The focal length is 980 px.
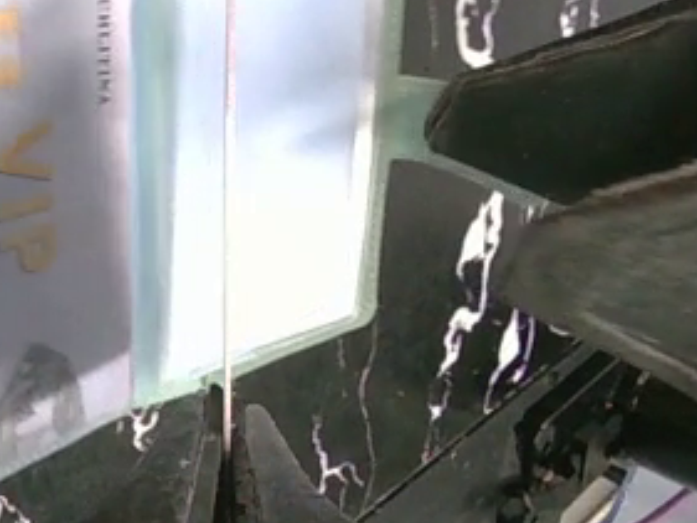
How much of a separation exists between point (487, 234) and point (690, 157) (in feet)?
0.412

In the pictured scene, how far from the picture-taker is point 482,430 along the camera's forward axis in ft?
1.212

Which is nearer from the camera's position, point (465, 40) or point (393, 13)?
point (393, 13)

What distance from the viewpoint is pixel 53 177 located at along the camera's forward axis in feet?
0.524

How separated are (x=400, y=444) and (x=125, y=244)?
0.163 m

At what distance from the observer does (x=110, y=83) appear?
0.538 feet

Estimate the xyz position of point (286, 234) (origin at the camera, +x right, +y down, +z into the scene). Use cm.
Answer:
(-1.4, -0.6, 21.8)

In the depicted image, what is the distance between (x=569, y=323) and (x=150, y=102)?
0.084 metres

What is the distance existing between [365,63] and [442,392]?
0.468 ft

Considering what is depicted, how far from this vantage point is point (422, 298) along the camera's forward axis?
0.978 ft

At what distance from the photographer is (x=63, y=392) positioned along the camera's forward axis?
0.580 feet

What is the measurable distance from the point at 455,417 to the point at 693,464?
0.480 ft

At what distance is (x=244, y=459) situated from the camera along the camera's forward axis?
11.2cm

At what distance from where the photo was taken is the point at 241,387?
0.239 meters

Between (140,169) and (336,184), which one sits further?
(336,184)

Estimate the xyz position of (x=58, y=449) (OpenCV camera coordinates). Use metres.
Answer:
(-0.060, 0.039, 0.196)

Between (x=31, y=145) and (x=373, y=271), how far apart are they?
118 millimetres

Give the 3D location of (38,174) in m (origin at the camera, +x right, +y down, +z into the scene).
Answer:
(-0.051, -0.014, 0.157)

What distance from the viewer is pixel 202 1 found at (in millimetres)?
177

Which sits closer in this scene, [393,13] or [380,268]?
[393,13]

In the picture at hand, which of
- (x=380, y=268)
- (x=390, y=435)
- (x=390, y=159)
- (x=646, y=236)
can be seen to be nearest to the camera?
(x=646, y=236)

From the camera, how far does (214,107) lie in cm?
18.8

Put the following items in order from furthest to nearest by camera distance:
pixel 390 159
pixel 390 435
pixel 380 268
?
1. pixel 390 435
2. pixel 380 268
3. pixel 390 159
